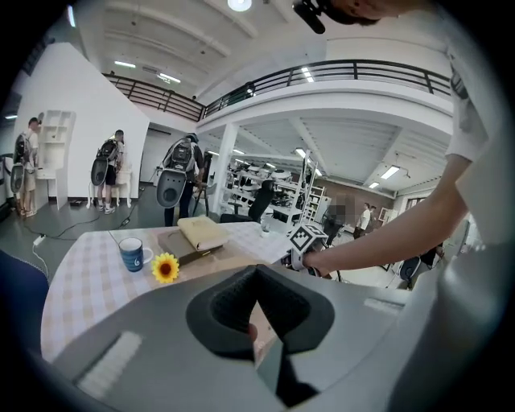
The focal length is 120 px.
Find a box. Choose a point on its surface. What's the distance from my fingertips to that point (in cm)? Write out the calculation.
Where the fingertips would meet: pixel (265, 261), depth: about 11.0 cm
Box: pixel (202, 234), depth: about 46.7 cm
Forward = object depth - fingertip depth = 46.7 - 11.0 = 35.7 cm
Right of the fingertips: about -23.5 cm
Down from the fingertips: about 6.6 cm
Total distance = sqrt(forward^2 + right^2 + down^2) = sqrt(35.7^2 + (-23.5)^2 + 6.6^2) = 43.2 cm
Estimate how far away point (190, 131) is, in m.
3.850
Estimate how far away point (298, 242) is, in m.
0.313
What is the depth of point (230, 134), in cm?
273.1
